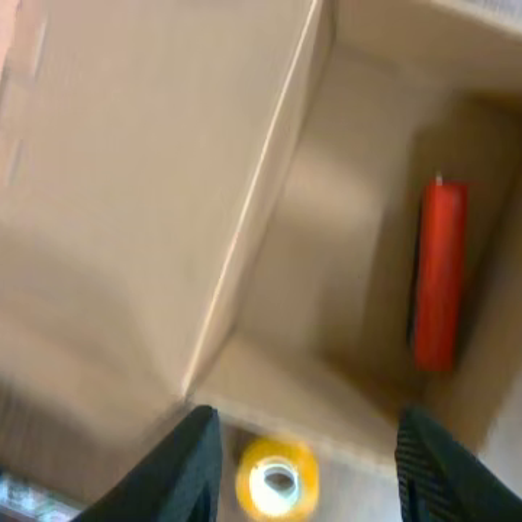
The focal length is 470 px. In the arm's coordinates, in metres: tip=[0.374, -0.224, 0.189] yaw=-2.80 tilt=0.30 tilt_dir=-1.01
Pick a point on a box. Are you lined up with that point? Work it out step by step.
Box: pixel (176, 267)
Where the gripper would land: (334, 264)
Gap right in the picture ≈ -0.065 m
Gap up in the picture ≈ 0.015 m
Picture right, in the arm's axes = (cos(yaw), sin(yaw)) = (cos(-2.80), sin(-2.80)) = (-0.942, -0.335)
Picture up, in the arm's axes = (-sin(yaw), cos(yaw)) = (0.335, -0.942)
Move = gap right · picture right + gap up · picture up = -0.065 · (-0.942, -0.335) + 0.015 · (0.335, -0.942) = (0.066, 0.008) m
New position = tip + move = (0.374, -0.224) + (0.066, 0.008) = (0.440, -0.216) m
Length of the move = √(0.066² + 0.008²) = 0.066 m
Lined up (within 0.02 m)? 0.066 ≥ 0.02, so no
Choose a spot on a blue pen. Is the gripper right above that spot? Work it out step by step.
Blue pen: pixel (9, 493)
Where the gripper would land: (334, 264)
Gap right in the picture ≈ -0.220 m
Gap up in the picture ≈ -0.163 m
Picture right, in the arm's axes = (cos(yaw), sin(yaw)) = (cos(-2.80), sin(-2.80)) = (-0.942, -0.335)
Picture up, in the arm's axes = (-sin(yaw), cos(yaw)) = (0.335, -0.942)
Move = gap right · picture right + gap up · picture up = -0.220 · (-0.942, -0.335) + (-0.163) · (0.335, -0.942) = (0.153, 0.227) m
New position = tip + move = (0.374, -0.224) + (0.153, 0.227) = (0.527, 0.003) m
Length of the move = √(0.153² + 0.227²) = 0.274 m
Lined up (within 0.02 m)? 0.274 ≥ 0.02, so no
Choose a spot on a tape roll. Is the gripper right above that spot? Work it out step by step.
Tape roll: pixel (279, 469)
Where the gripper would land: (334, 264)
Gap right in the picture ≈ -0.034 m
Gap up in the picture ≈ -0.133 m
Picture right, in the arm's axes = (cos(yaw), sin(yaw)) = (cos(-2.80), sin(-2.80)) = (-0.942, -0.335)
Picture up, in the arm's axes = (-sin(yaw), cos(yaw)) = (0.335, -0.942)
Move = gap right · picture right + gap up · picture up = -0.034 · (-0.942, -0.335) + (-0.133) · (0.335, -0.942) = (-0.013, 0.137) m
New position = tip + move = (0.374, -0.224) + (-0.013, 0.137) = (0.361, -0.087) m
Length of the move = √((-0.013)² + 0.137²) = 0.138 m
Lined up (within 0.02 m)? 0.138 ≥ 0.02, so no
